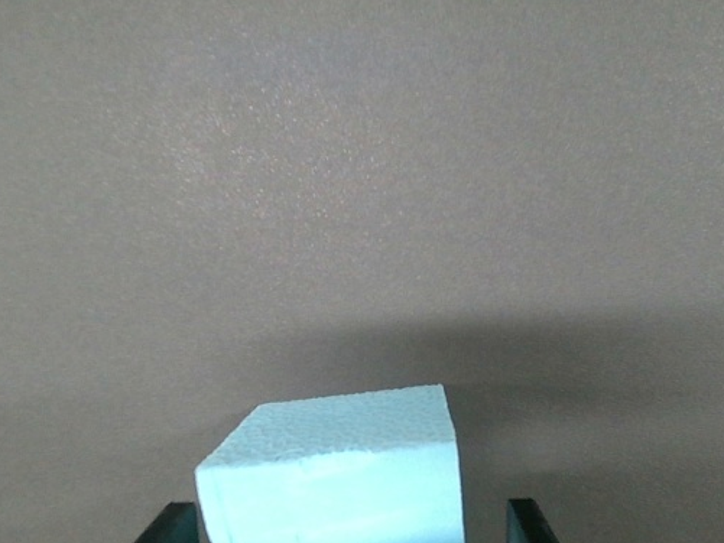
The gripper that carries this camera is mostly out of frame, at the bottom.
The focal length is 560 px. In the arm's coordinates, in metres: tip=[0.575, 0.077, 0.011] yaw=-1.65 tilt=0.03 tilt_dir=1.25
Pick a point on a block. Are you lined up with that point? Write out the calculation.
Block: pixel (335, 517)
Spot straight below the gripper: (355, 539)
Error right in the picture: about 0.001 m
Error up in the picture: about 0.027 m
Picture right, in the arm's axes = (cos(yaw), sin(yaw)) = (cos(-1.65), sin(-1.65)) = (-0.079, -0.997)
Picture up, in the arm's axes = (-sin(yaw), cos(yaw)) = (0.997, -0.079)
Move = error right * picture right + error up * picture up = 0.001 * (-0.079, -0.997) + 0.027 * (0.997, -0.079) = (0.027, -0.003) m
New position = tip + move = (0.575, 0.077) + (0.027, -0.003) = (0.602, 0.074) m
Length of the move = sqrt(0.027^2 + (-0.003)^2) = 0.027 m
Lined up (within 0.02 m)? 0.027 >= 0.02, so no
